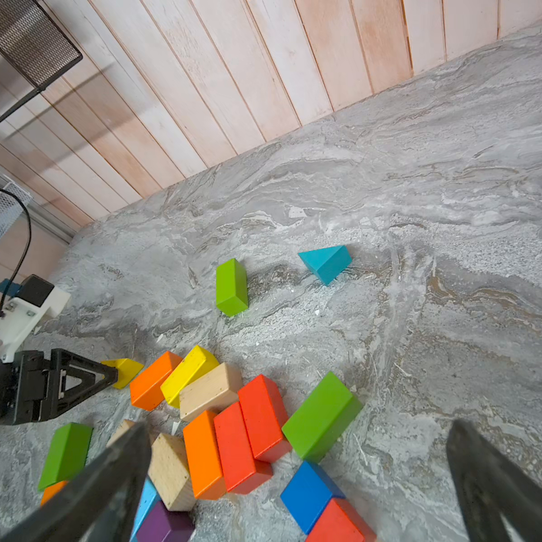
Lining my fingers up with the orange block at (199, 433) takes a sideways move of ten centimetres to the left.
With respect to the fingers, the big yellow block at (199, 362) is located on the left.
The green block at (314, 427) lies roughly sixteen centimetres from the fingertips.
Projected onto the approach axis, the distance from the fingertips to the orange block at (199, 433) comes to twelve centimetres.
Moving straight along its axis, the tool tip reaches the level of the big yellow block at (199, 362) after nineteen centimetres.
